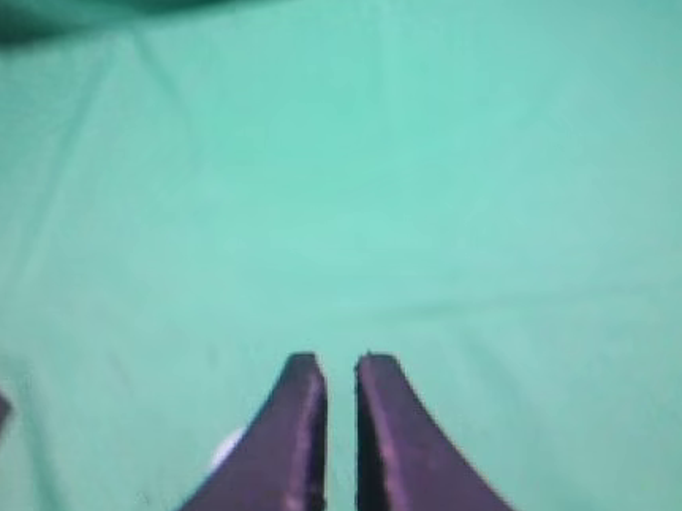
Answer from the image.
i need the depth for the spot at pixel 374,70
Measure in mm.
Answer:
511 millimeters
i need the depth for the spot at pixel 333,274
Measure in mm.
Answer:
401 millimeters
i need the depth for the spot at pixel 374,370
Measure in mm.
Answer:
111 millimeters
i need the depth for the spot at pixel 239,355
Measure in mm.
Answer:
381 millimeters
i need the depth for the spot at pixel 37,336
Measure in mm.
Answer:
424 millimeters
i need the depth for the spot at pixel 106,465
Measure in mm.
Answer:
359 millimeters
